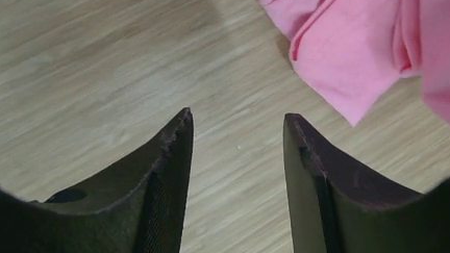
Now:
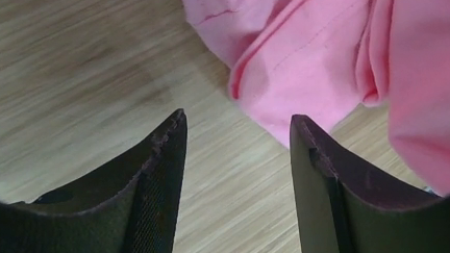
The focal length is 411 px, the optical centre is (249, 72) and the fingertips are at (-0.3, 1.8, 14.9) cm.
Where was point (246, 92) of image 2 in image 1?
[302, 62]
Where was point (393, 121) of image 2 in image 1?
[426, 84]
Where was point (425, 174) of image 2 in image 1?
out of view
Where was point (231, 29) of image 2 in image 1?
[291, 9]
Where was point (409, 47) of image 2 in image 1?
[432, 21]
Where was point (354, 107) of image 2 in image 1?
[394, 80]
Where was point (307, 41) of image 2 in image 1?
[350, 20]
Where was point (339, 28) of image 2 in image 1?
[376, 10]
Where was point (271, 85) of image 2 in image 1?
[323, 58]
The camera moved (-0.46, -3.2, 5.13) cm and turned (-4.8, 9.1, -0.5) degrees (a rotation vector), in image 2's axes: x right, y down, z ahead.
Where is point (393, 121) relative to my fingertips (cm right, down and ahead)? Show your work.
Same point in image 1: (426, 84)
Lens distortion: small
Without the rotation = (426, 84) rotated by (4.8, -9.1, 0.5) degrees = (353, 51)
Shift in y = 51 - 121 = -70 px
Pixels from centre = 51 - 72 = -21 px
Depth = (focal length * move down - pixels from centre * move ahead) / shift = (411 * (-3.2) - (-21) * 5.13) / (-70) = (-1315.2 - (-107.73)) / (-70) = -1207.47 / (-70) = 17.2 cm
Right of the camera = (x - centre x) * depth / focal length = (393 - 249) * 17.2 / 411 = 6.0 cm
Down from the camera = (y - centre y) * depth / focal length = (121 - 72) * 17.2 / 411 = 2.1 cm
From the fingertips = (right, down, depth) - fingertips = (6.0, 2.1, 17.2) - (-0.3, 1.8, 14.9) = (6.3, 0.3, 2.3) cm
Between the fingers? no
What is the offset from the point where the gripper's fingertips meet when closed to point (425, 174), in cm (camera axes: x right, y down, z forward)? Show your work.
Same point in image 1: out of view, so can't triangulate
Depth by eye: about 15.7 cm
Right of the camera = (x - centre x) * depth / focal length = (425 - 249) * 15.7 / 411 = 6.7 cm
Down from the camera = (y - centre y) * depth / focal length = (174 - 72) * 15.7 / 411 = 3.9 cm
From the fingertips = (right, down, depth) - fingertips = (6.7, 3.9, 15.7) - (-0.3, 1.8, 14.9) = (7.0, 2.1, 0.8) cm
Between the fingers? no
